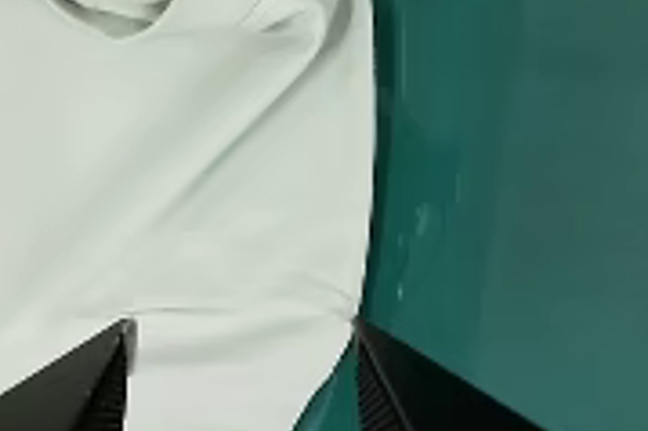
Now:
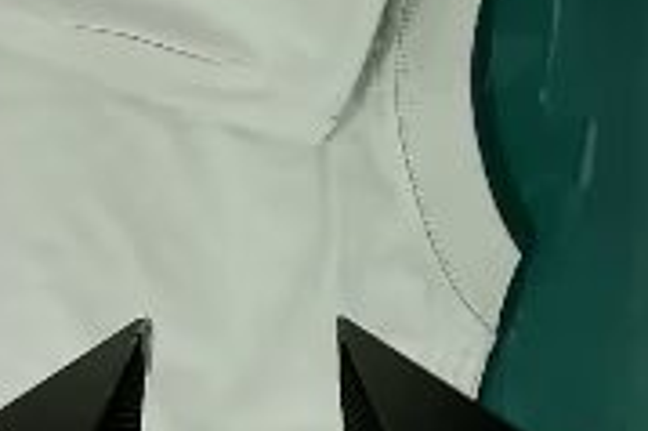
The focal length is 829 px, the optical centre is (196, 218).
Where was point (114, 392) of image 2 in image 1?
on the gripper
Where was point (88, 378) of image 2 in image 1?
on the gripper
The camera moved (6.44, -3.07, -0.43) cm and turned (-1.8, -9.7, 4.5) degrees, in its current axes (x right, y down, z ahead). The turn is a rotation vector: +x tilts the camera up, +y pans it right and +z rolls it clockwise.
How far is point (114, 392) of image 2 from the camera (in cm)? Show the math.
In image 1: it moves with the camera, so can't triangulate
Depth ≈ 13.5 cm
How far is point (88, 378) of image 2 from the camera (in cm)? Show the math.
In image 1: it moves with the camera, so can't triangulate
Depth ≈ 13.7 cm
